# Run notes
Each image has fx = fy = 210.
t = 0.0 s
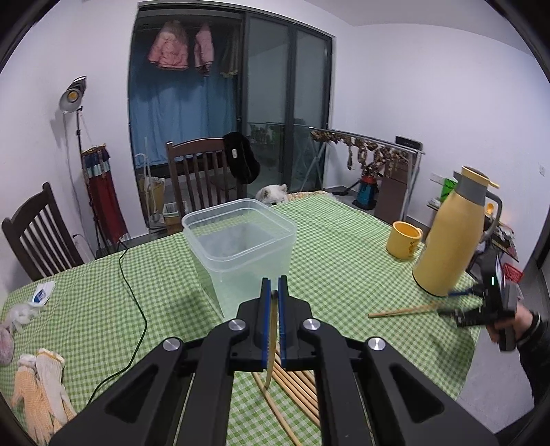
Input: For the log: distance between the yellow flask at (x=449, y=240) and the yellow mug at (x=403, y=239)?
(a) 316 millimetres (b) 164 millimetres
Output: (b) 164 millimetres
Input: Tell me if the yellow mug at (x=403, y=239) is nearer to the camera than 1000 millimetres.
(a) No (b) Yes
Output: (b) Yes
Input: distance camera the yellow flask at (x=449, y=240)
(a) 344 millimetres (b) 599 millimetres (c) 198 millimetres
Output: (a) 344 millimetres
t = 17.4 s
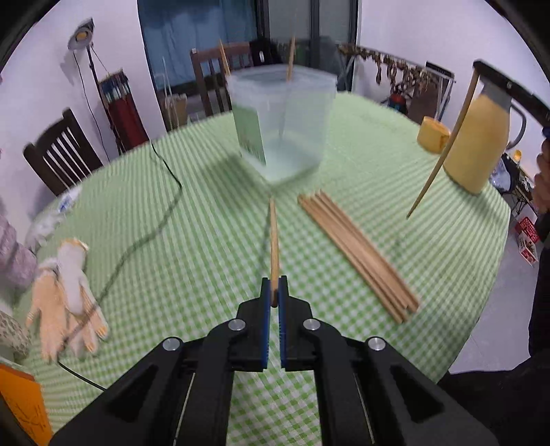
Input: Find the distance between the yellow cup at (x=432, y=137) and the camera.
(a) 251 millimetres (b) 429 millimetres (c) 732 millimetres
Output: (b) 429 millimetres
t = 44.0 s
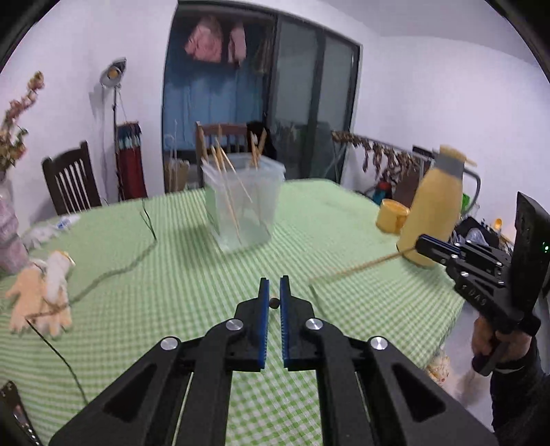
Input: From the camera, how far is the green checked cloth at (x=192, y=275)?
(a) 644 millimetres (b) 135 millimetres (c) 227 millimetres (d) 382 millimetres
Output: (d) 382 millimetres
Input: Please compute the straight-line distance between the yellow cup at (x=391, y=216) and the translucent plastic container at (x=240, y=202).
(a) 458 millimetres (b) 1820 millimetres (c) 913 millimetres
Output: (a) 458 millimetres
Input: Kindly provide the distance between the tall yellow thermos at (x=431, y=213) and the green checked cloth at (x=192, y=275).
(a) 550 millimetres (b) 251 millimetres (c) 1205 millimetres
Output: (a) 550 millimetres
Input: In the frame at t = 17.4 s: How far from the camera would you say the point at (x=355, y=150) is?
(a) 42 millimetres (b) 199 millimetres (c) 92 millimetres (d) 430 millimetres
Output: (d) 430 millimetres
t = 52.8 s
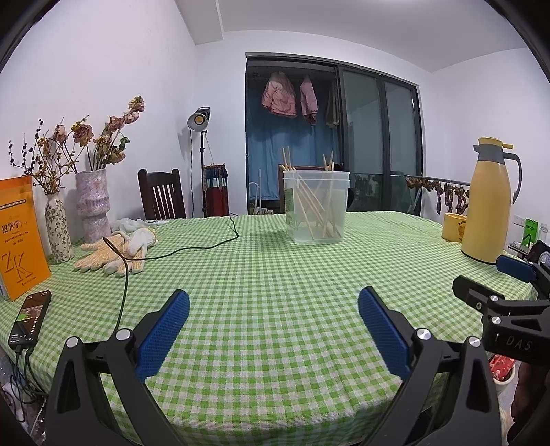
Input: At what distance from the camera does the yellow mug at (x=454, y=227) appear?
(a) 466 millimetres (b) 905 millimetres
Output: (a) 466 millimetres
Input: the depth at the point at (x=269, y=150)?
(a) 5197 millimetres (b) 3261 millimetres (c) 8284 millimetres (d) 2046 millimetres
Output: (b) 3261 millimetres
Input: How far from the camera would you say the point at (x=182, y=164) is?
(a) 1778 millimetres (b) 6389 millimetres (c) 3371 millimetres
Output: (a) 1778 millimetres
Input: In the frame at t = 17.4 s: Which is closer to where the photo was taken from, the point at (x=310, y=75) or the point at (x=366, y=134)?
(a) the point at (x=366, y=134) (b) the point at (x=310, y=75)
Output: (b) the point at (x=310, y=75)
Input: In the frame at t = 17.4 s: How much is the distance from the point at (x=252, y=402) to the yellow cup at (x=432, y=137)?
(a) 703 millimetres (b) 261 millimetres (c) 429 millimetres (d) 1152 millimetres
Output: (a) 703 millimetres
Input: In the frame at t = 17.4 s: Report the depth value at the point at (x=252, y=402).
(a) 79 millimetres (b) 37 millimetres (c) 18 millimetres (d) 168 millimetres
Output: (d) 168 millimetres
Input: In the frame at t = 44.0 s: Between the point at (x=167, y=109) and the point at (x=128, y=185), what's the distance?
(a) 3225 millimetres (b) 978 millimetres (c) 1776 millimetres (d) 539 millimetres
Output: (c) 1776 millimetres
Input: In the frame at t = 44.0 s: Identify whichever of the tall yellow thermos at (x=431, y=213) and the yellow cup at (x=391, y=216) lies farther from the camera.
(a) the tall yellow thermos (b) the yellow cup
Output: (b) the yellow cup
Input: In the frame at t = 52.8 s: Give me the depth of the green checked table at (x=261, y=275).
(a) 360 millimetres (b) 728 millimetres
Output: (a) 360 millimetres
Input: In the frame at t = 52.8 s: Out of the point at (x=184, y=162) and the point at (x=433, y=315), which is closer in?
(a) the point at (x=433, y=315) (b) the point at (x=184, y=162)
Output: (a) the point at (x=433, y=315)
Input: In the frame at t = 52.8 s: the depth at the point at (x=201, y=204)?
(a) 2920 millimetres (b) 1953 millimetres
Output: (b) 1953 millimetres
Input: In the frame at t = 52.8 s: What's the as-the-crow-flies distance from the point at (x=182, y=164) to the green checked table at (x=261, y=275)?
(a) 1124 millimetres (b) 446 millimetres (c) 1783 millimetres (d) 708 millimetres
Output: (c) 1783 millimetres
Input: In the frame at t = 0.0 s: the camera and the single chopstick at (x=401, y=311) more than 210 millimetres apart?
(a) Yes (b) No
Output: (a) Yes
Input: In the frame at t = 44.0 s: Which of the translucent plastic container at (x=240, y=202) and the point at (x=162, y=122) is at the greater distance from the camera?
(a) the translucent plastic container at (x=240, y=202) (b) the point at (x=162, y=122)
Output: (b) the point at (x=162, y=122)
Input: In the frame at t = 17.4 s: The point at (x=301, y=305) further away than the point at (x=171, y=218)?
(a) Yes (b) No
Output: (b) No
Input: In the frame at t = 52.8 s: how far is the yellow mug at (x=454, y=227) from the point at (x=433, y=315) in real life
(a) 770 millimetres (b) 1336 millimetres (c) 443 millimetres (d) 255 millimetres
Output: (c) 443 millimetres
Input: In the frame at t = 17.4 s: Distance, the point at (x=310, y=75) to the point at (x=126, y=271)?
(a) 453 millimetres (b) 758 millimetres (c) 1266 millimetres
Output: (a) 453 millimetres
